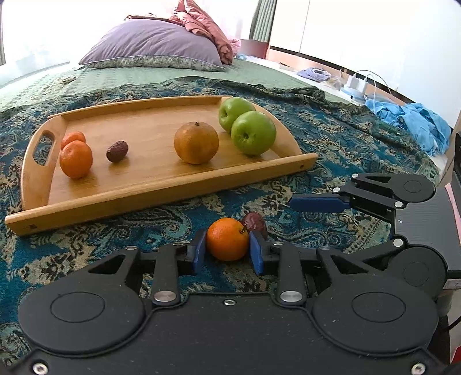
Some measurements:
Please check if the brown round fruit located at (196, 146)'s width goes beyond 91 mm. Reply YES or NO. NO
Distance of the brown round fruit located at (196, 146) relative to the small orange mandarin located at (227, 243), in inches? That's roughly 4.7 in.
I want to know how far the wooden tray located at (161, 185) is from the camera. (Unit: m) 0.183 m, roughly.
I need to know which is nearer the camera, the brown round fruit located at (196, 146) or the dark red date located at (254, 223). The closer one is the dark red date.
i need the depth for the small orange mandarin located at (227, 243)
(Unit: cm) Somewhere near 14.0 cm.
